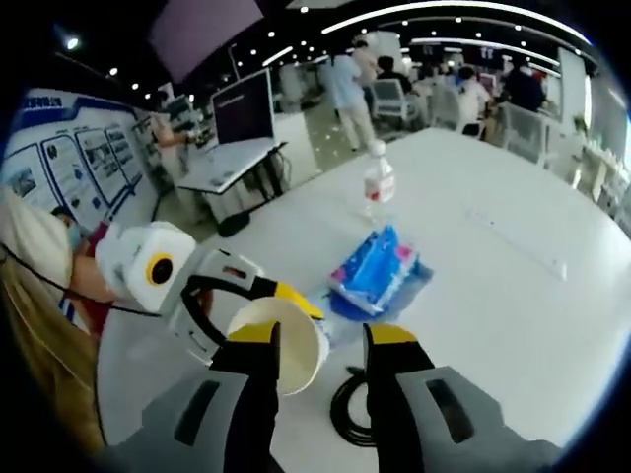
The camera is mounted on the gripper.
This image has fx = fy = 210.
**Which one is deeper in the image, the blue packet @ x=380, y=271 or the point at x=276, y=146?**
The point at x=276, y=146.

**What is the depth value of the point at x=241, y=236?**
Approximately 20 inches.

**Distance of the point at x=335, y=315 from the lens?**
Approximately 12 inches.

